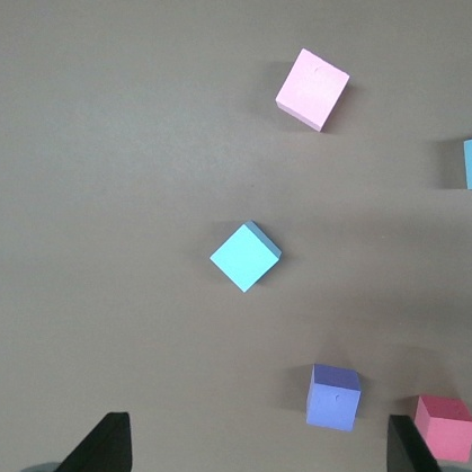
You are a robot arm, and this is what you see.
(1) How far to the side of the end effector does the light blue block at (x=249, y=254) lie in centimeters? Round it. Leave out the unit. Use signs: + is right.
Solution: -3
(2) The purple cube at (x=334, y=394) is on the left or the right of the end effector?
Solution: right
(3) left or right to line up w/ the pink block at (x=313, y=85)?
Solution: right
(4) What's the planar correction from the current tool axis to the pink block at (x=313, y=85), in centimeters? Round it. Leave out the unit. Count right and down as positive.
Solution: 4, -24
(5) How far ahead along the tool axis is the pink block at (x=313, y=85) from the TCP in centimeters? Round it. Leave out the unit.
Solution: 34
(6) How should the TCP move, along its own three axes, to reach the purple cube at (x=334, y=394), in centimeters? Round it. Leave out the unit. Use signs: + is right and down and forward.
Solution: 7, 13, 39
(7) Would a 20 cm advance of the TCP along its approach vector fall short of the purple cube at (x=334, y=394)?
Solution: Yes
